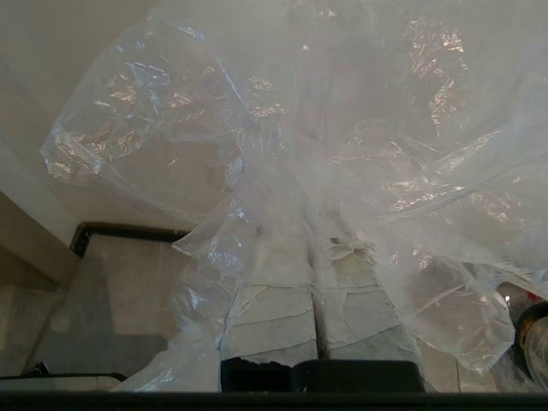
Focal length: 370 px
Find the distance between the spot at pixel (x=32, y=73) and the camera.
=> 46 cm
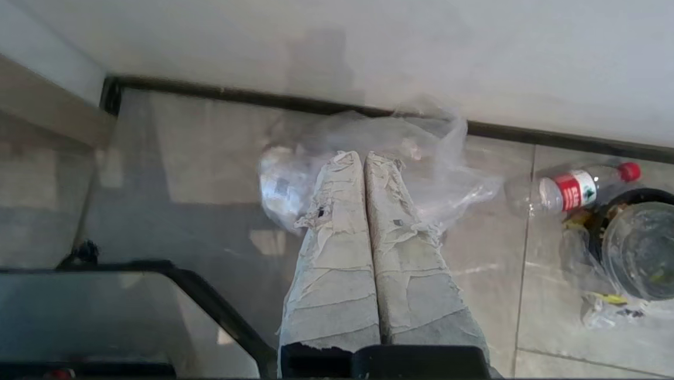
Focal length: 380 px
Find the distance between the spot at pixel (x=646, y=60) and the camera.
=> 42 cm
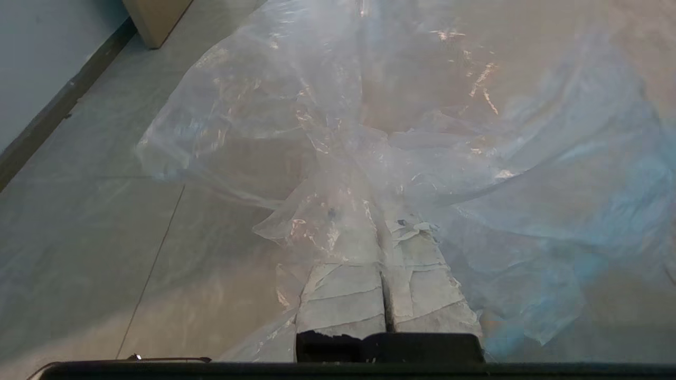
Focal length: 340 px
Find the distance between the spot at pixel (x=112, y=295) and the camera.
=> 81 cm
